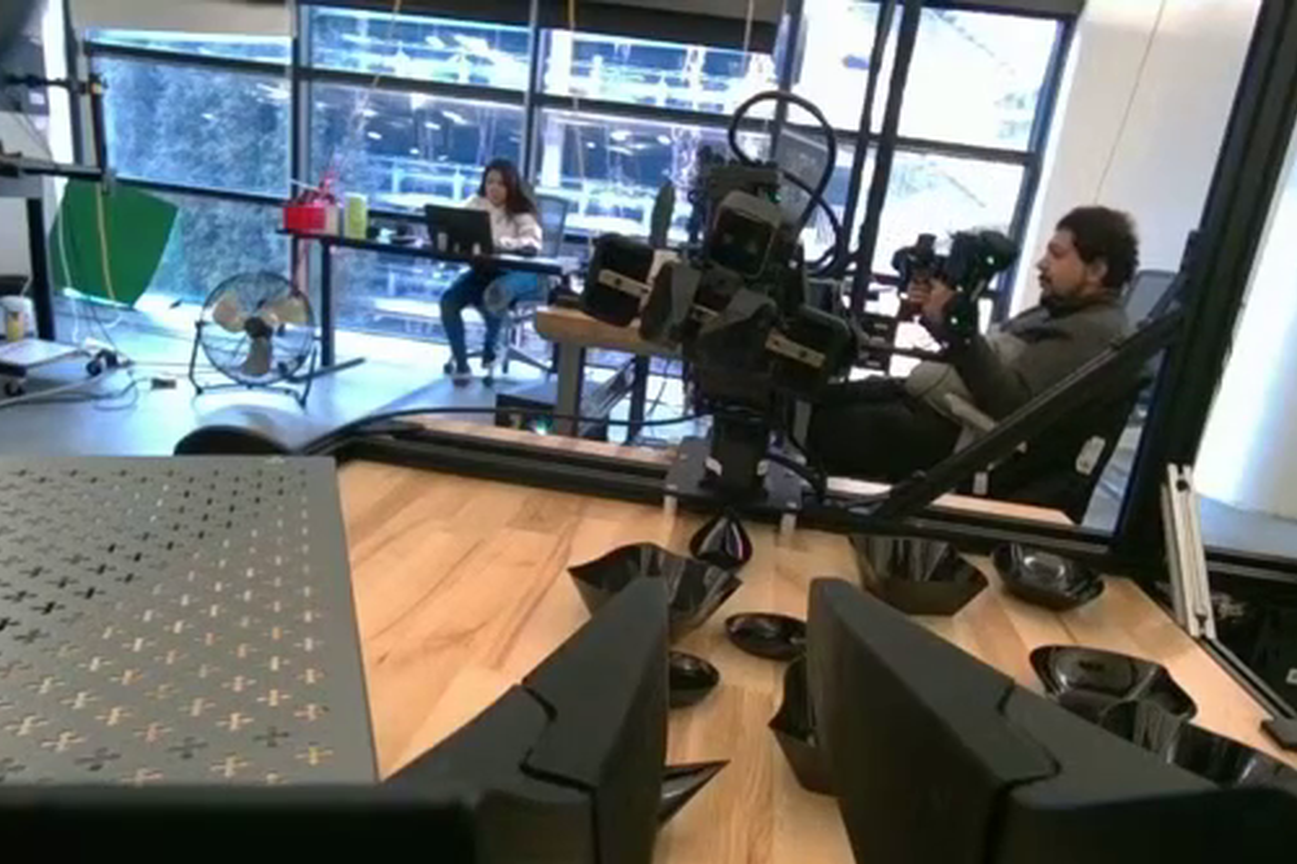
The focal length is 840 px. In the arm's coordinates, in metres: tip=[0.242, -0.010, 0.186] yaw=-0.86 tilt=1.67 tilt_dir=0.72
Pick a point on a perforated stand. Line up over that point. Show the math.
Perforated stand: pixel (94, 613)
Going straight down, the gripper lands: below the image
Error right in the image ~ -0.157 m
Error up in the image ~ 0.102 m
Image right, in the arm's axes = (cos(yaw), sin(yaw)) = (cos(-0.86), sin(-0.86)) = (0.652, -0.758)
Image up, in the arm's axes = (-sin(yaw), cos(yaw)) = (0.758, 0.652)
Move = error right * image right + error up * image up = -0.157 * (0.652, -0.758) + 0.102 * (0.758, 0.652) = (-0.025, 0.186) m
New position = tip + move = (0.242, -0.010) + (-0.025, 0.186) = (0.217, 0.176) m
Distance to move = sqrt((-0.025)**2 + 0.186**2) = 0.188 m
Lined up to begin with (within 0.02 m)? 0.188 >= 0.02, so no
